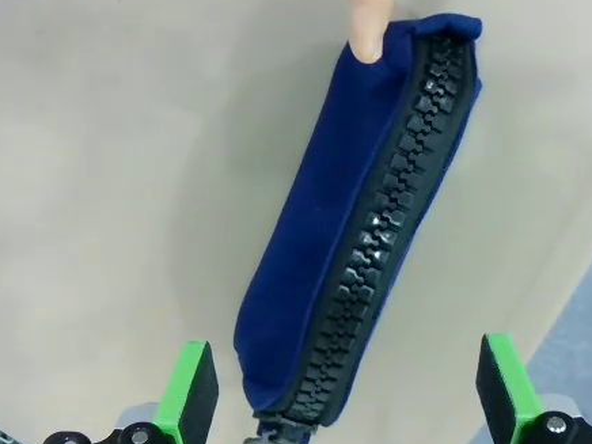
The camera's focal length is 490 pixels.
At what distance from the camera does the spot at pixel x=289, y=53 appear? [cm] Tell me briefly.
Looks like 25.6cm.
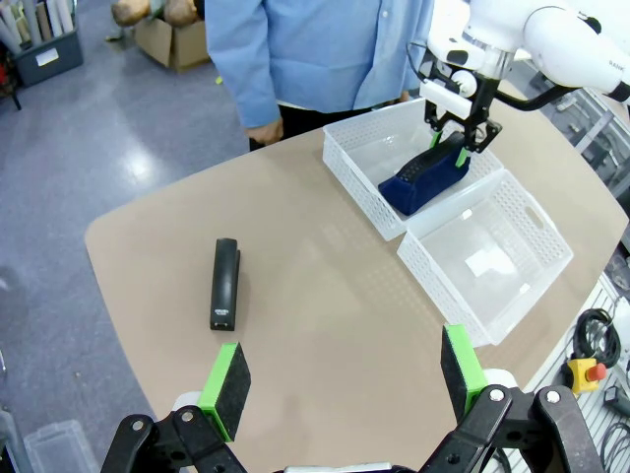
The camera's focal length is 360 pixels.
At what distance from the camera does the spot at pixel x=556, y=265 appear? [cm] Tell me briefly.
Looks like 54.6cm.
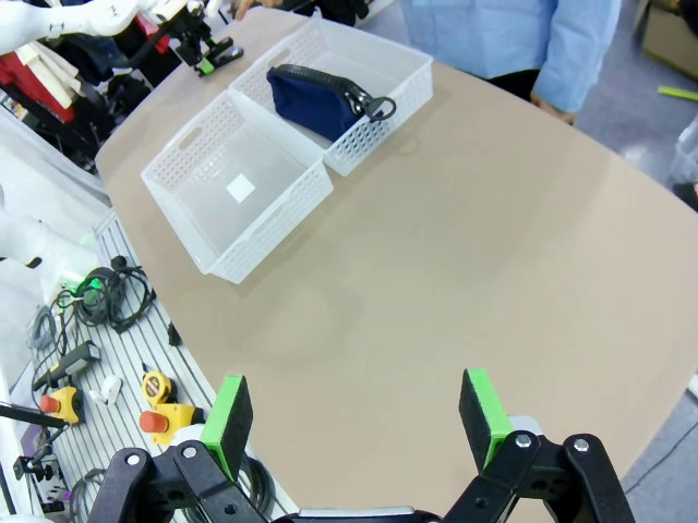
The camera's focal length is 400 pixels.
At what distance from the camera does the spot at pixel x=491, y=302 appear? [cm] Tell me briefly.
Looks like 42.0cm.
